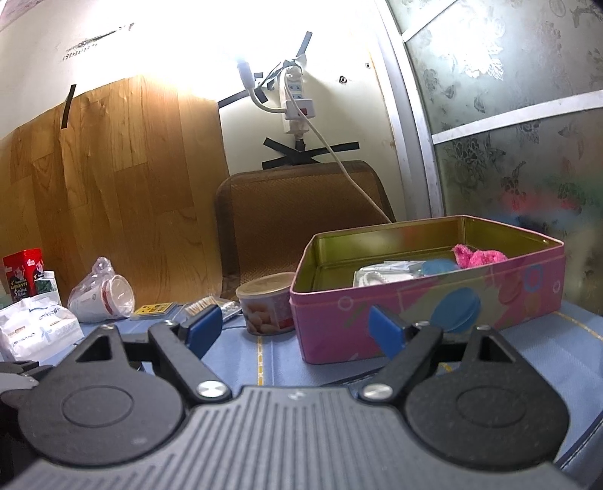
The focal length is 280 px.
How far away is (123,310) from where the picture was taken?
1.541 ft

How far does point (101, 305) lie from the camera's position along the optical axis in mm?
448

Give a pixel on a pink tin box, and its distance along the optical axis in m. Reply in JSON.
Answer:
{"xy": [433, 313], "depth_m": 0.211}

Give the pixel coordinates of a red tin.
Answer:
[22, 273]

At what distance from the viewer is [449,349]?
79 millimetres

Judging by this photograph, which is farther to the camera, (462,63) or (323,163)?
(323,163)

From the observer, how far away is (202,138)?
1.818ft

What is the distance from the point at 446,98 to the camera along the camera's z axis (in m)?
0.477

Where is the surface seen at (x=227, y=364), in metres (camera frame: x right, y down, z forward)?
(-0.067, 0.125, 0.262)

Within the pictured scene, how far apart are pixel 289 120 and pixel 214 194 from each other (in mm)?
220

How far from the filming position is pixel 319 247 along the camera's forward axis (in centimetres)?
51.0

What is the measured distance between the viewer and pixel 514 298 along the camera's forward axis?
197 mm

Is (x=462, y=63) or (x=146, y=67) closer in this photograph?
(x=462, y=63)

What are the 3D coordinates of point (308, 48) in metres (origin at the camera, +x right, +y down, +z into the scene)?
(0.036, -0.482, 0.584)

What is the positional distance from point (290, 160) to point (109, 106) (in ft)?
1.514

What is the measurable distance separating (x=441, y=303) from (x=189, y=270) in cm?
51.2

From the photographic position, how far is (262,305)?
311 mm

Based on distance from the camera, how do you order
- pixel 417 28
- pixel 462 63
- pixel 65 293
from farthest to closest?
pixel 65 293
pixel 417 28
pixel 462 63

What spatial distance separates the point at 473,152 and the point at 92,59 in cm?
93.1

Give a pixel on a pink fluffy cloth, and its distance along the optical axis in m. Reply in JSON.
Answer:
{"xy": [478, 256], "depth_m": 0.277}
